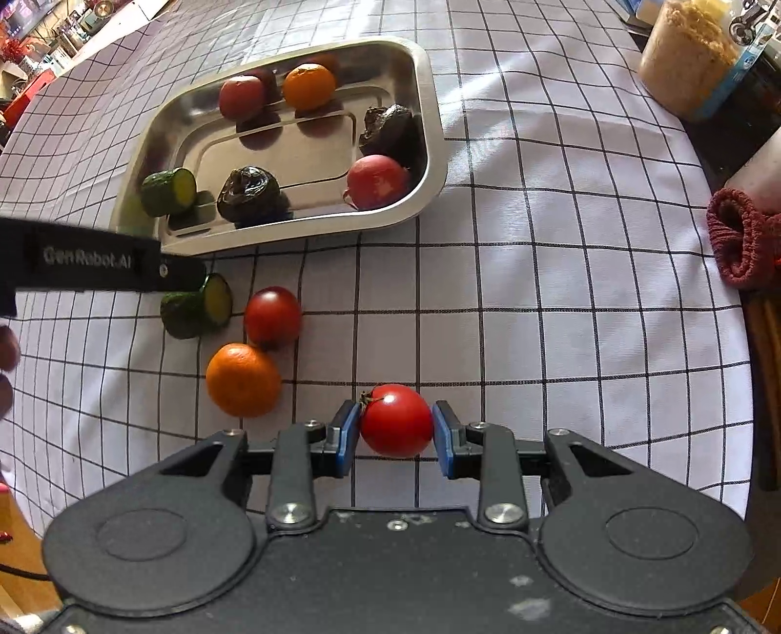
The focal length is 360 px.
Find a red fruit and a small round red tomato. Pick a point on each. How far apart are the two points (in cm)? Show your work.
Red fruit: at (378, 181), depth ≈ 19.6 cm
Small round red tomato: at (397, 425), depth ≈ 12.7 cm
Gap in the image plane ≈ 11.8 cm
Depth gap = 19.6 − 12.7 = 6.9 cm
Distance = √(gap in the image plane² + depth gap²) = √(11.8² + 6.9²) = 13.7 cm
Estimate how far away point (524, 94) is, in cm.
23.6
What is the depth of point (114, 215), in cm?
21.6
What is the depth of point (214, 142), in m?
0.260
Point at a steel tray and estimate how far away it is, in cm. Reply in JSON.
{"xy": [310, 155], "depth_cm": 24.3}
